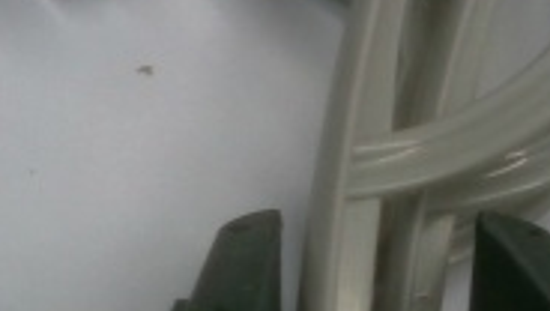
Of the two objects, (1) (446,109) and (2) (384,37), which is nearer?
(2) (384,37)

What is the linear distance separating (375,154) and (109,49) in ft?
0.23

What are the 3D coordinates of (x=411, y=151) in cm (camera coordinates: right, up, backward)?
(2.0, 0.1, -9.4)

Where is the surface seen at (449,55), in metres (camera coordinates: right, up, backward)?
(0.032, 0.018, -0.118)

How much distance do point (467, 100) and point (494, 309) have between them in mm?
46

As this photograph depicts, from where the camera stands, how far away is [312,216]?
0.280 ft

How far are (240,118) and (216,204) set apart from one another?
1.9cm

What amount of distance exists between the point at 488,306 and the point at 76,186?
78 mm

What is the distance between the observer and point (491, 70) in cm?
14.4

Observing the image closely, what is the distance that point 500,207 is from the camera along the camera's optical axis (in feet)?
0.32

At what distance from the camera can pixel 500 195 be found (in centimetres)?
9.5

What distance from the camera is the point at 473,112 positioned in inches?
4.22

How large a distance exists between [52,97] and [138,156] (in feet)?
0.07

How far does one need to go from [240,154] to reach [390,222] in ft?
0.15

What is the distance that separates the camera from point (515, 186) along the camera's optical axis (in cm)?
9.5

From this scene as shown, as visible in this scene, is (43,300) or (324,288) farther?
(43,300)

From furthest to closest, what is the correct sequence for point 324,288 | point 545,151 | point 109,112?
point 109,112 → point 545,151 → point 324,288

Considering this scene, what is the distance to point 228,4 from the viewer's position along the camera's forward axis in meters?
0.14

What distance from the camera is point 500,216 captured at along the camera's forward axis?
92mm

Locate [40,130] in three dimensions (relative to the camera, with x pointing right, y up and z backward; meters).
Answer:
(-0.044, 0.005, -0.128)

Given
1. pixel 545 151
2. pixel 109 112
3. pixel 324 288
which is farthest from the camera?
pixel 109 112

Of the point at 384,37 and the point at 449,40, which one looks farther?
the point at 449,40

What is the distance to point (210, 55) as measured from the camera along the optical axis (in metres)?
0.14
